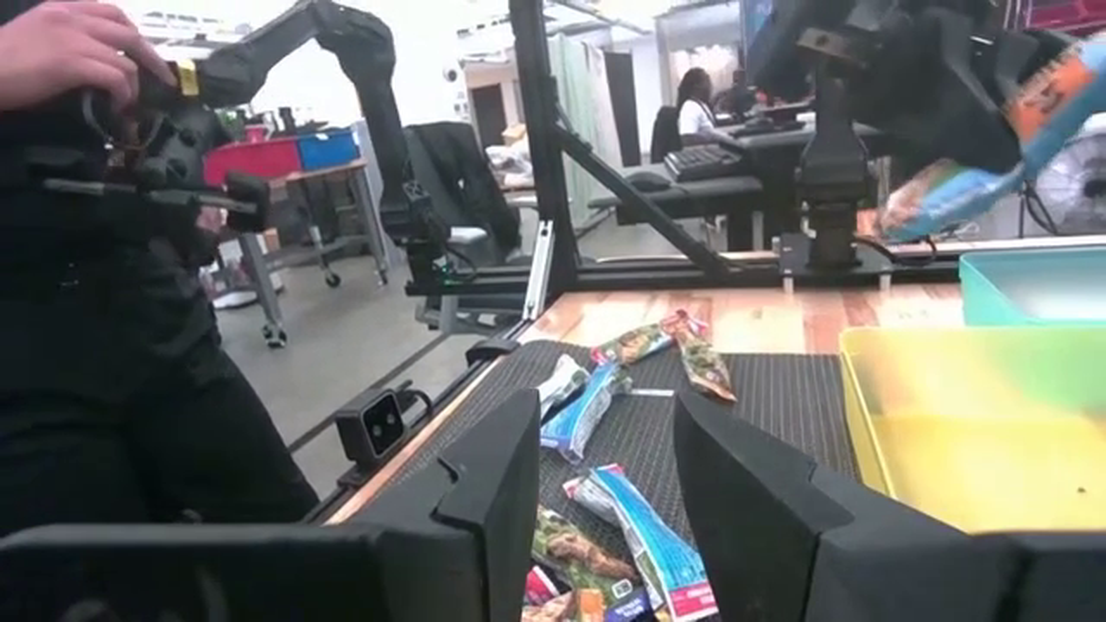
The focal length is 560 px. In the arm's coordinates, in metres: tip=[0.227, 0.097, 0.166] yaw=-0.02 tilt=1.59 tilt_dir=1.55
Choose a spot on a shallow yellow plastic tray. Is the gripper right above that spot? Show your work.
Shallow yellow plastic tray: pixel (973, 399)
Spot straight below the gripper: below the image
Gap right in the image ≈ 0.273 m
Gap up in the image ≈ 0.259 m
Image right, in the arm's axes = (cos(yaw), sin(yaw)) = (cos(-0.02), sin(-0.02)) = (1.000, -0.020)
Image up, in the arm's axes = (-sin(yaw), cos(yaw)) = (0.020, 1.000)
Move = gap right * image right + gap up * image up = 0.273 * (1.000, -0.020) + 0.259 * (0.020, 1.000) = (0.278, 0.254) m
New position = tip + move = (0.227, 0.097) + (0.278, 0.254) = (0.505, 0.351) m
Length of the move = sqrt(0.278^2 + 0.254^2) = 0.377 m
Lined up (within 0.02 m)? 0.377 >= 0.02, so no
